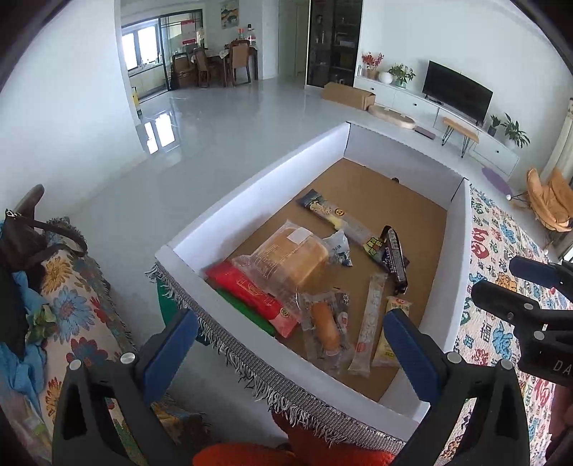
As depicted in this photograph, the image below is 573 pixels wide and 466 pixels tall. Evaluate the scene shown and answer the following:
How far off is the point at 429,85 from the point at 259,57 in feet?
9.088

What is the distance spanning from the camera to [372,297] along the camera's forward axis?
28.3cm

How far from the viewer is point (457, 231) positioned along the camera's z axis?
0.282m

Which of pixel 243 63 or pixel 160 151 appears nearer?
pixel 160 151

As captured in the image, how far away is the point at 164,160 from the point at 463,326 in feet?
6.336

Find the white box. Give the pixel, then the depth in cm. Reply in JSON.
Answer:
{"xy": [258, 186], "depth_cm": 28.7}

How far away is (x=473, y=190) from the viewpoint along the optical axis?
1.590 ft

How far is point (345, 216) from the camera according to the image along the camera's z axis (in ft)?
1.180

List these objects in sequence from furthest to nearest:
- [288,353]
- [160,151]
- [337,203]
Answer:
[160,151], [337,203], [288,353]

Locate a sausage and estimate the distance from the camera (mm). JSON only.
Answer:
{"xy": [324, 324], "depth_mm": 233}

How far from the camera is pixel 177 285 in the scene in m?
0.190

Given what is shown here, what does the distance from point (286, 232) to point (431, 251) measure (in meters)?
0.268

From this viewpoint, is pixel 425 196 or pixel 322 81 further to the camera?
pixel 322 81

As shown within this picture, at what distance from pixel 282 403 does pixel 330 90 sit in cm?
302.3

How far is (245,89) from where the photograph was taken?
106.38 inches

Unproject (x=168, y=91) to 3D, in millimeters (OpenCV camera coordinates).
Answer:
(-2434, -3132, 3121)

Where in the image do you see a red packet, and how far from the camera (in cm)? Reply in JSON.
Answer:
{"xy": [251, 298], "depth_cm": 25.5}

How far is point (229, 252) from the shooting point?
12.05 inches

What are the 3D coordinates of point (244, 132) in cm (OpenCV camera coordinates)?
(-39.8, -100.5, 173.0)

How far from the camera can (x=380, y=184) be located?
0.446m
